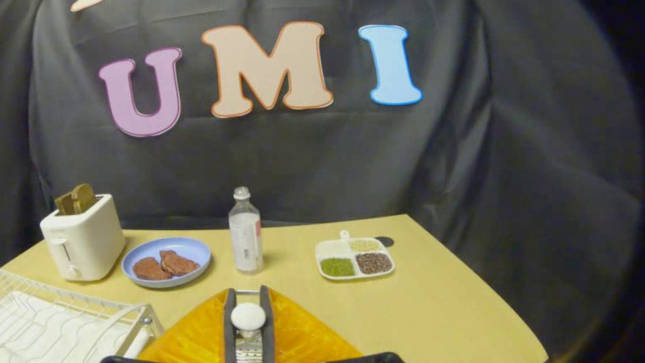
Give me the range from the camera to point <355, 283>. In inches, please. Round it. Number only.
20
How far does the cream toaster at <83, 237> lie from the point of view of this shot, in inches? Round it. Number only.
15
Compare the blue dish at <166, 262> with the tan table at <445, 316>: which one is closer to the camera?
tan table
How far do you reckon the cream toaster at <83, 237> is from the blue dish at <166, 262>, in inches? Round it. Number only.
8
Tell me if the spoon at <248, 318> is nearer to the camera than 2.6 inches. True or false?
false
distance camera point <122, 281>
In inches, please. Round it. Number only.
17
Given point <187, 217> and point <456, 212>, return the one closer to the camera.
point <187, 217>
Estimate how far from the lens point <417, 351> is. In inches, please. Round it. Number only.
13
